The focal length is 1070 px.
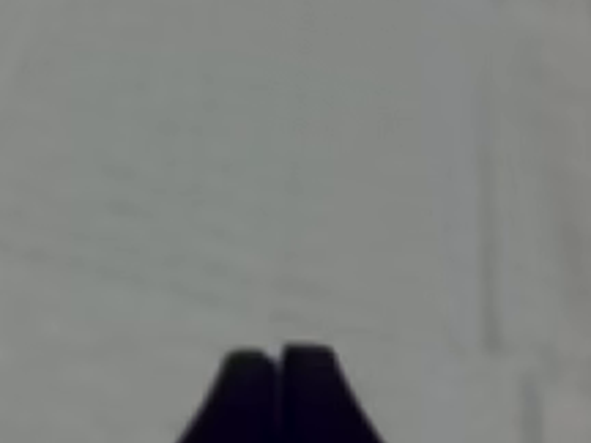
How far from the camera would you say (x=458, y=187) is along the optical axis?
365mm

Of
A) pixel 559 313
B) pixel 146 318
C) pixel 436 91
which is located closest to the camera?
pixel 146 318

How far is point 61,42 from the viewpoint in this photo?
1.189 feet

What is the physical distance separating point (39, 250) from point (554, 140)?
0.195 m

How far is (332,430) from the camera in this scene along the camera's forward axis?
0.092m

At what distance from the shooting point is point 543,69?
41.4cm

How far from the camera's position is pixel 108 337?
0.296 meters

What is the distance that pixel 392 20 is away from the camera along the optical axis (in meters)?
0.411

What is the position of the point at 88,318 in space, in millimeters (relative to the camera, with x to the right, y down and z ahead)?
(-59, 28, 299)

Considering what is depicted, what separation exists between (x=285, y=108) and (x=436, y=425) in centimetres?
12.5

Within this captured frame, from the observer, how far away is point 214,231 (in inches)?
12.96

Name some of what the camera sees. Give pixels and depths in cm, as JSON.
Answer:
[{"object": "creased grey-white cloth", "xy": [466, 113], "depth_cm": 38.8}]

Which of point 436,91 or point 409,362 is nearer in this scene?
point 409,362

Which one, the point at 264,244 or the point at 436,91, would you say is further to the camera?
the point at 436,91

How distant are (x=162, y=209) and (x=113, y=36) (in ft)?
0.252

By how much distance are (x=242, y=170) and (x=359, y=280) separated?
5.3cm

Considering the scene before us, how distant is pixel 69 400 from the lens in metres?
0.281

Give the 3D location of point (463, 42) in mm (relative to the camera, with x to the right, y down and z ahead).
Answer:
(66, -70, 413)
